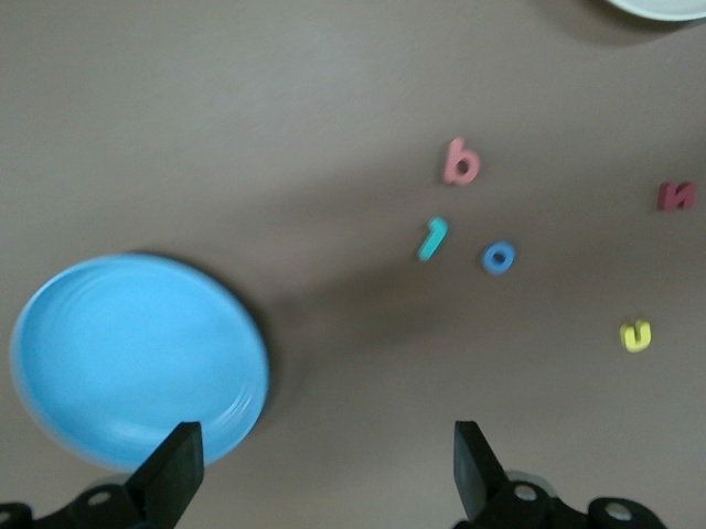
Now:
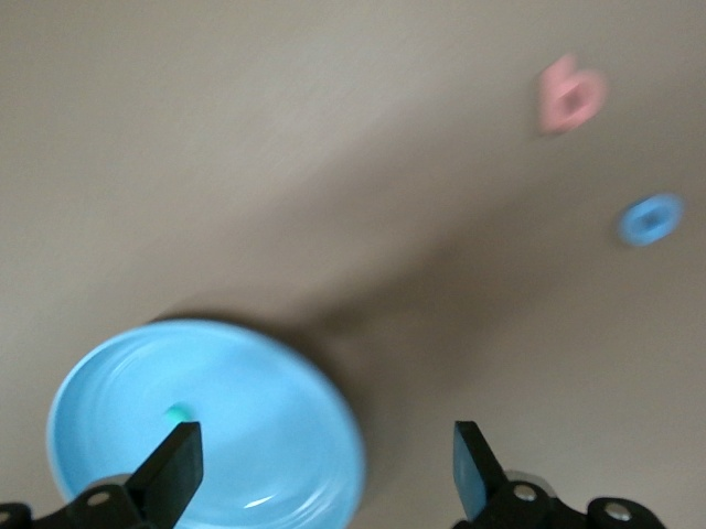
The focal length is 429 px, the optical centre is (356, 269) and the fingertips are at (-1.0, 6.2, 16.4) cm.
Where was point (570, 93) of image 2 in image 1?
[461, 162]
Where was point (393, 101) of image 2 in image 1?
[346, 136]
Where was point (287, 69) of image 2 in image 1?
[273, 94]
